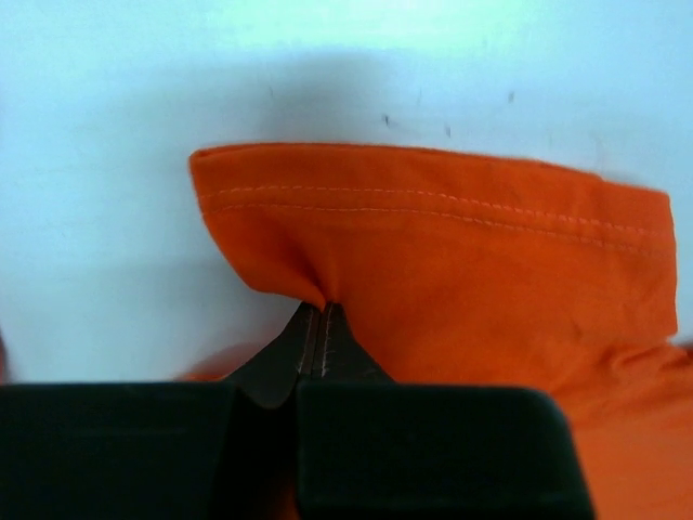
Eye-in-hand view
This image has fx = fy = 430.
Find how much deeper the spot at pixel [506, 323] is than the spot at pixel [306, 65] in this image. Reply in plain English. The spot at pixel [506, 323] is 3.1 cm farther back.
